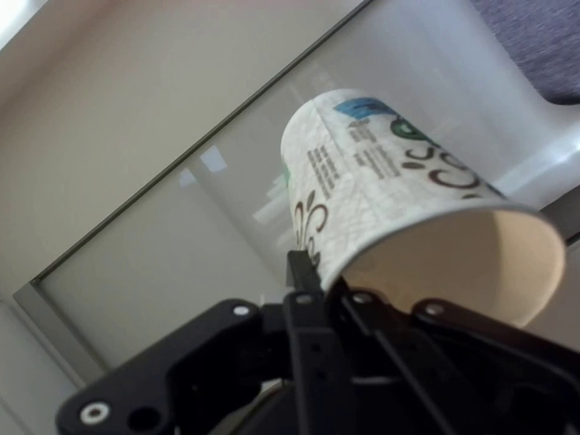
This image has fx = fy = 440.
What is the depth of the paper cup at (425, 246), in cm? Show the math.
Physical size ≈ 12.1 cm
Opposite edges: (281, 145), (529, 320)
Size in pixels = √((529 − 281)² + (320 − 145)²) = 304 px
Distance = focal length × physical size / size in pixels = 440 × 12.1 / 304 = 17.5 cm
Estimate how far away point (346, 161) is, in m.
0.16
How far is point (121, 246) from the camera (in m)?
1.52
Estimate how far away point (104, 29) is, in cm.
141.3
